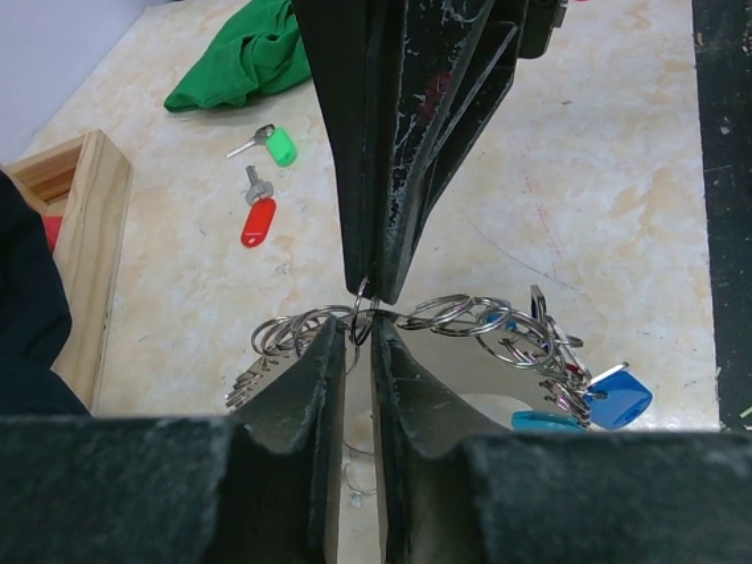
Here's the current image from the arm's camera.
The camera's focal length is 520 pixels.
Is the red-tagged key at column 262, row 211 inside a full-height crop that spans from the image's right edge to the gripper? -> No.
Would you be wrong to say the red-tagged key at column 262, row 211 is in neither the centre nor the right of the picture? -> No.
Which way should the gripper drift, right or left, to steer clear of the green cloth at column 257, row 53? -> Right.
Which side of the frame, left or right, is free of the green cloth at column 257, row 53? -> Right.
